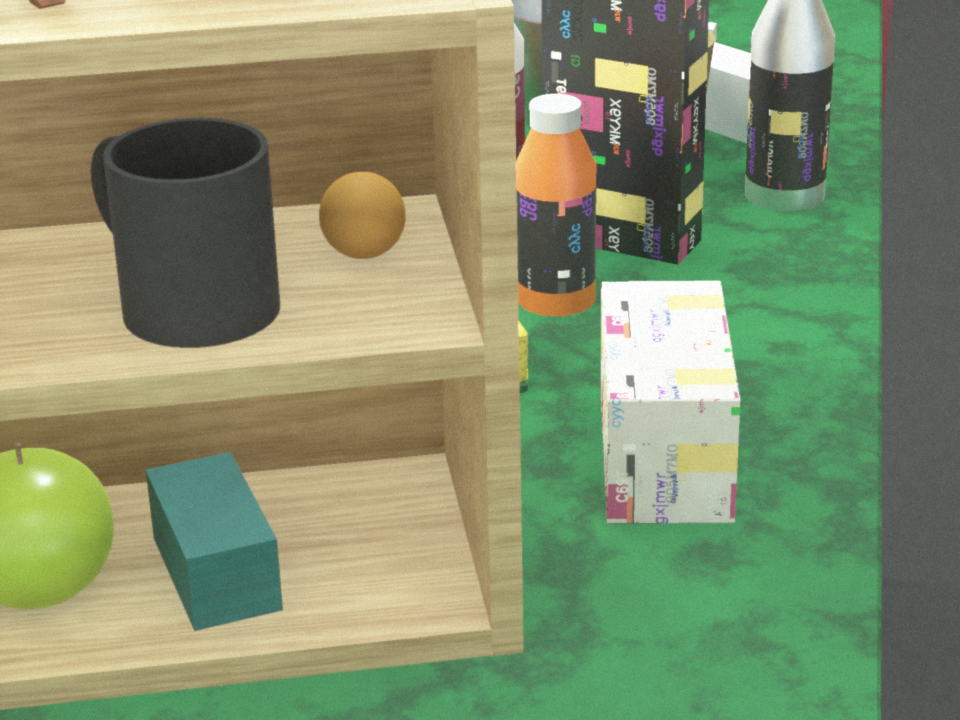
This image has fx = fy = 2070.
Quick one: depth of the box seen at [668, 403]? 1.016 meters.
What's the camera depth reading for the ball seen at [362, 215]? 0.928 meters.
Is it the case that the surface at [669, 130] lies farther from the camera than the surface at [177, 562]? Write 1 for yes and 0 for no. 1
Depth of the block seen at [214, 541] from the viewer? 0.947 meters.
Depth estimate for the surface at [774, 568], please. 1.014 meters.
